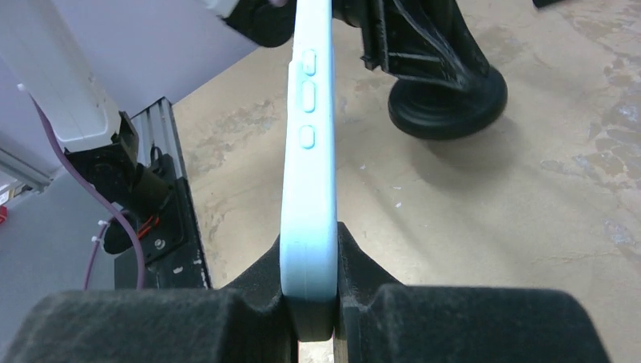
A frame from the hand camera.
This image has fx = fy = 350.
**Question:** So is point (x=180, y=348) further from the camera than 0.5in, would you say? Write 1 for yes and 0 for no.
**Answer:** 1

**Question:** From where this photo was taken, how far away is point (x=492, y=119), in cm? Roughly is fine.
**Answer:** Roughly 33cm from the viewpoint.

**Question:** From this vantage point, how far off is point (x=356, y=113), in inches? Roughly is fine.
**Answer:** I'd estimate 19in.

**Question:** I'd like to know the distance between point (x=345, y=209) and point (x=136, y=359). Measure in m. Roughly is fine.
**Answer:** Around 0.37m.

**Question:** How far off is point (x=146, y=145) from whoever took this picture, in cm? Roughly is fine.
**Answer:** Close to 64cm.

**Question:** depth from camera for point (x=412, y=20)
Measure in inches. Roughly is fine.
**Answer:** Close to 11in.

